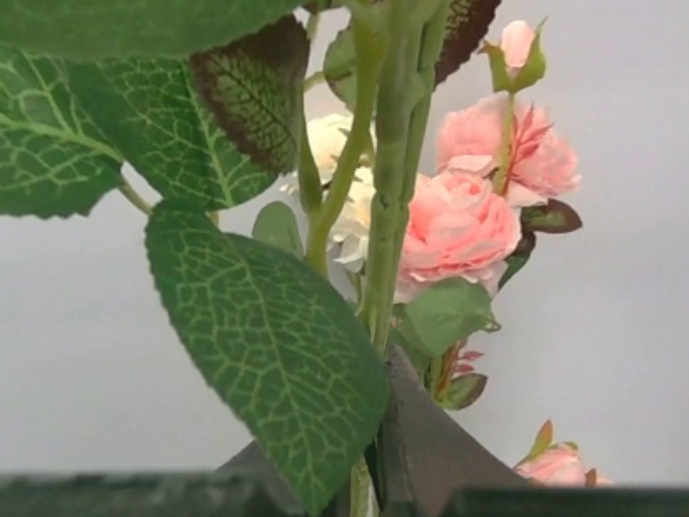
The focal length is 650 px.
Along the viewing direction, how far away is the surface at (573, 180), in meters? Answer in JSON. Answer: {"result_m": 0.327}
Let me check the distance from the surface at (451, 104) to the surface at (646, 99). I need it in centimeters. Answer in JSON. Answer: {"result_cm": 12.9}
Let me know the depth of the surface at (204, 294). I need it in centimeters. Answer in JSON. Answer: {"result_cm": 8.7}
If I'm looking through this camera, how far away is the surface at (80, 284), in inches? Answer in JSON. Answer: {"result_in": 20.0}
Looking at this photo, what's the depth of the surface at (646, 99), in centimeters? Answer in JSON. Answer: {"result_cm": 42.7}
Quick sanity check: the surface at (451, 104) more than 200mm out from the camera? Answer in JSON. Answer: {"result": true}
